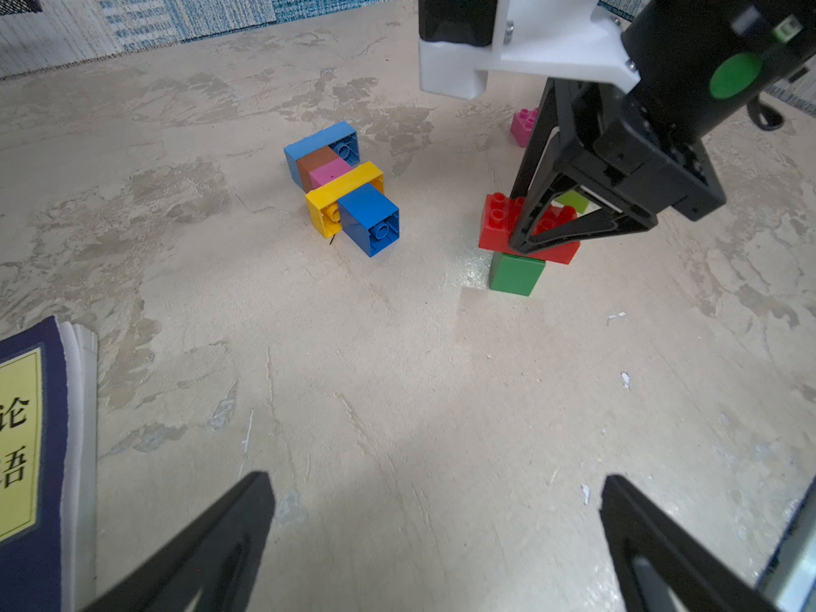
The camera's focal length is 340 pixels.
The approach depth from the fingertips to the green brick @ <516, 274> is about 6.5 inches.
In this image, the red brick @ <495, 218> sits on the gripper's right.
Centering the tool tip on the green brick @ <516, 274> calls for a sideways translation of 2.1 inches to the right.
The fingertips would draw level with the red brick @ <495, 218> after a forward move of 6.4 inches.
